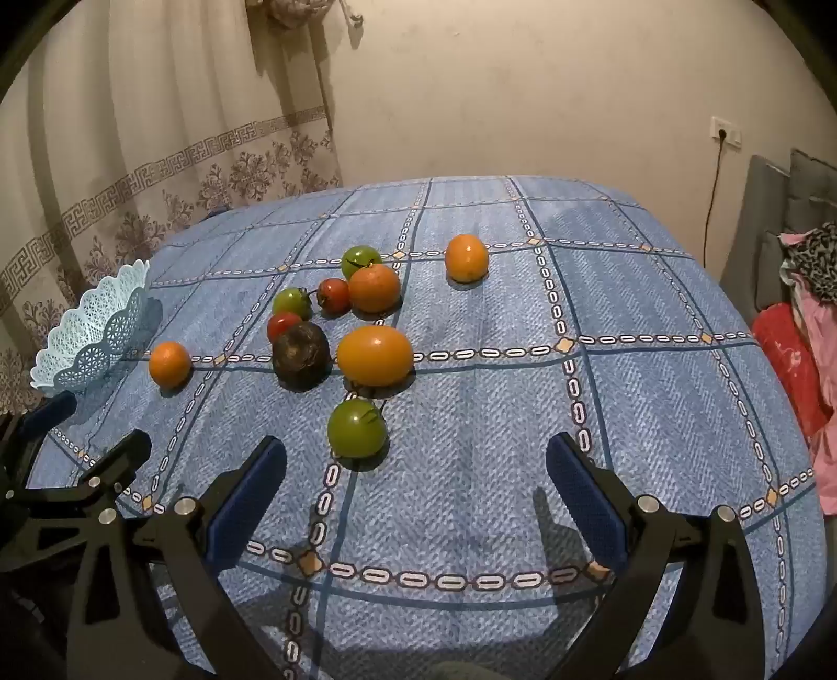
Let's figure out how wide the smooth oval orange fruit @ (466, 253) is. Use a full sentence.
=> Width-wise, the smooth oval orange fruit @ (466, 253) comes in at 3.3 cm.
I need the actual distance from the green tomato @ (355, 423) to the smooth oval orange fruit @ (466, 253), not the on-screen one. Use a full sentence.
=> The smooth oval orange fruit @ (466, 253) lies at a distance from the green tomato @ (355, 423) of about 15.2 cm.
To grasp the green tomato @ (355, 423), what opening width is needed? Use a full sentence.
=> Side to side, the width of the green tomato @ (355, 423) is about 2.8 cm.
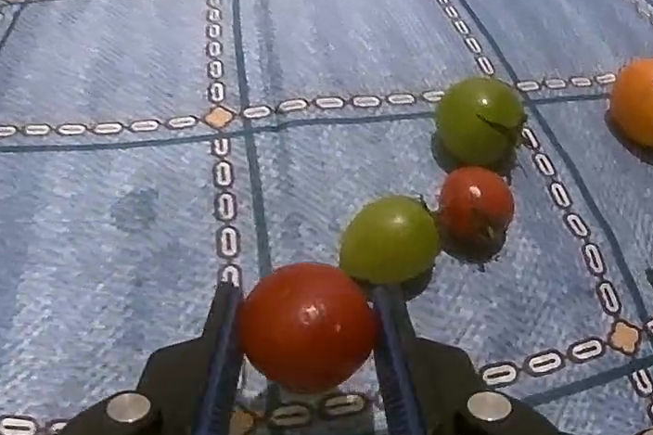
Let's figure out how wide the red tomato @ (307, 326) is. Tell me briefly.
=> Width-wise, the red tomato @ (307, 326) comes in at 2.6 cm.
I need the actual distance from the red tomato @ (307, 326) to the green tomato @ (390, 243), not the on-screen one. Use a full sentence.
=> The green tomato @ (390, 243) lies at a distance from the red tomato @ (307, 326) of about 6.4 cm.
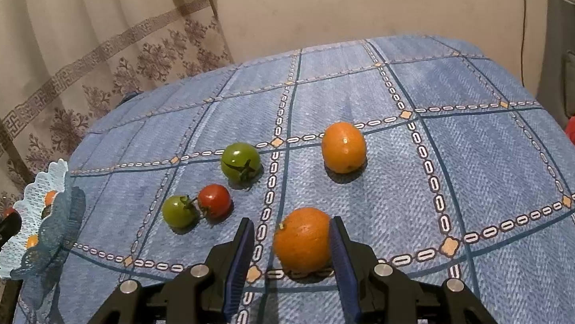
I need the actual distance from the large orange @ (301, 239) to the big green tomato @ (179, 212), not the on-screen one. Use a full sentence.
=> The big green tomato @ (179, 212) lies at a distance from the large orange @ (301, 239) of about 10.7 cm.
